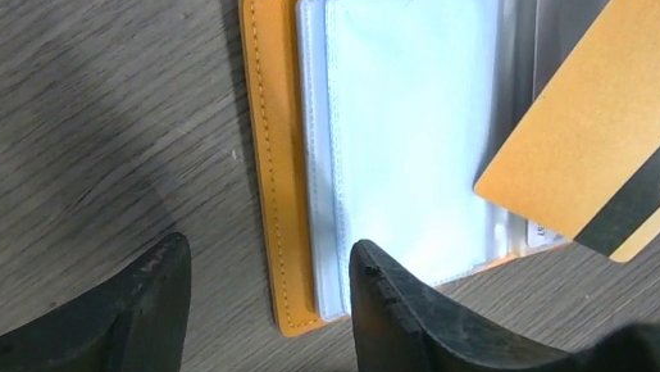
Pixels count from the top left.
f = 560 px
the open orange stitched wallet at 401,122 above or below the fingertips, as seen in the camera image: Above
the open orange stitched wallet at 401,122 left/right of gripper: Right
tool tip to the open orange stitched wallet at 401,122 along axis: 0.030 m
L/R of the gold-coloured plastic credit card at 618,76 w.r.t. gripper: Right
